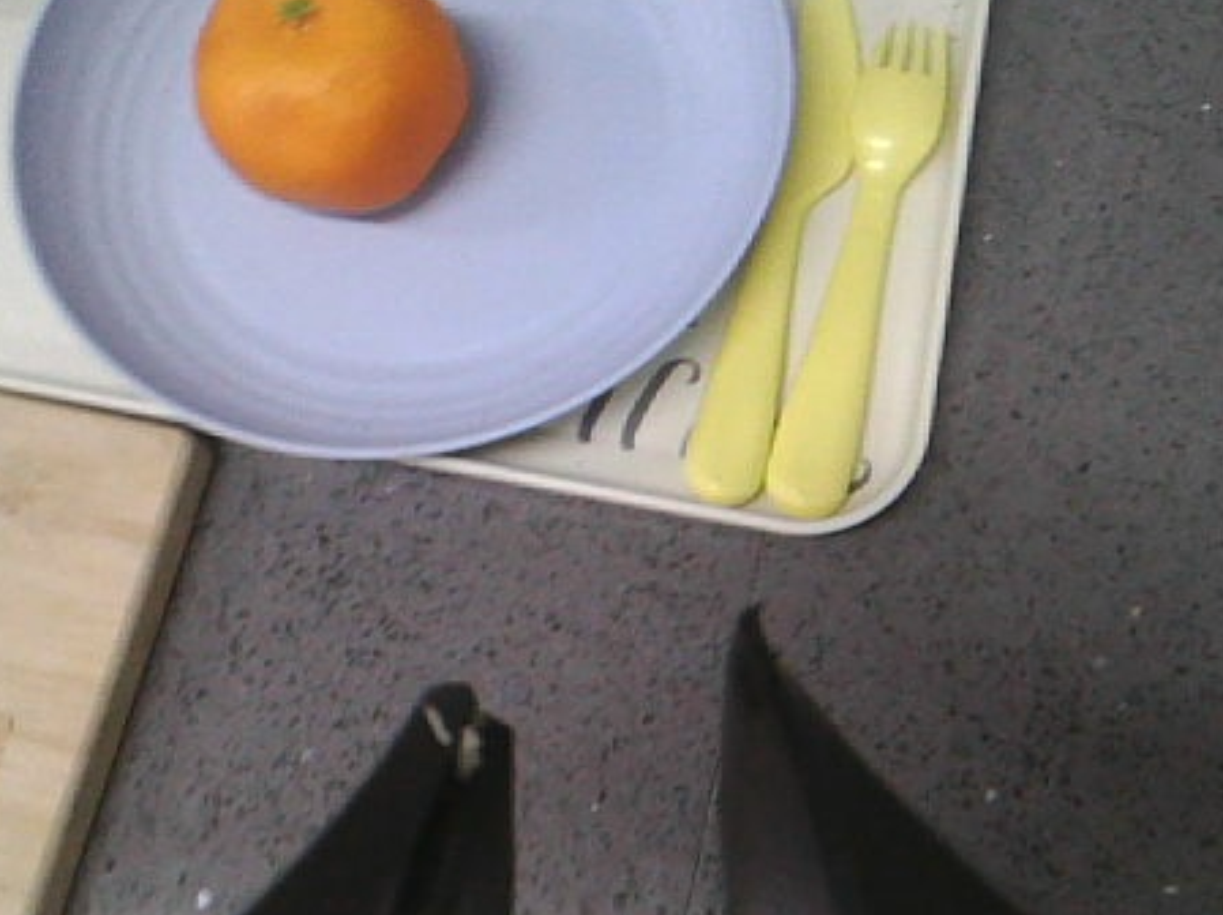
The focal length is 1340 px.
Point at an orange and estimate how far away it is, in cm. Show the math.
Pixel: (333, 74)
Opposite edges: (209, 19), (452, 141)
Size in pixels = sqrt((452 - 209)^2 + (141 - 19)^2) = 272 px
Real size ≈ 7.1 cm
Distance from the camera = focal length * real size / size in pixels = 1340 * 7.1 / 272 = 35.0 cm
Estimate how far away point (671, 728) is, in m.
0.34
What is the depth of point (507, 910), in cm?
11.3
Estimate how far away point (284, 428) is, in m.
0.35
